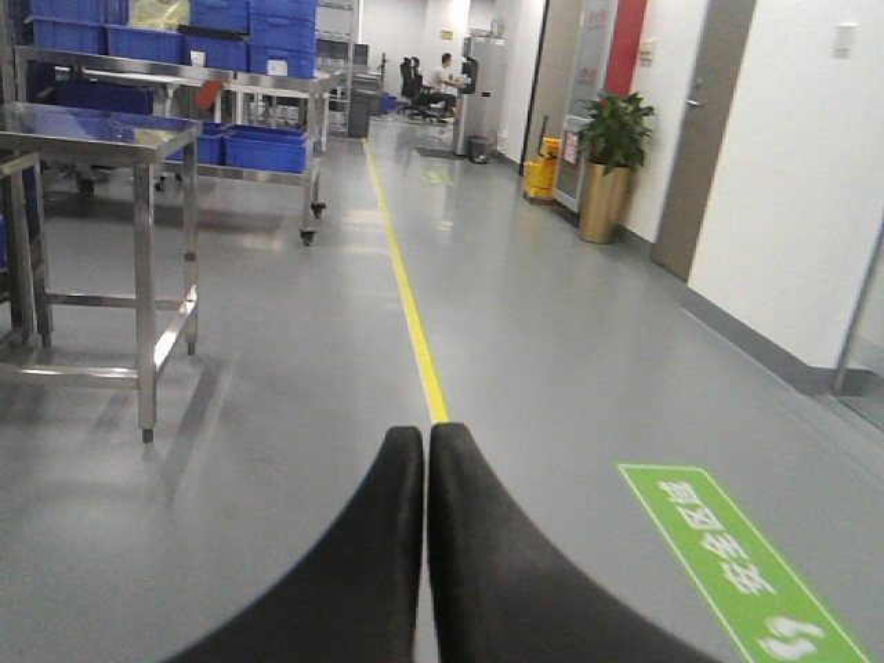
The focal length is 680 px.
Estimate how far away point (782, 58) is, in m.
2.896
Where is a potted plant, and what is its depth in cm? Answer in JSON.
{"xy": [612, 138], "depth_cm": 441.5}
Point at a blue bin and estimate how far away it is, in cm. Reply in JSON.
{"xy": [127, 42], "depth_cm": 339.3}
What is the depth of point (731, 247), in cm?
313.5
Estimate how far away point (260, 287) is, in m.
2.993
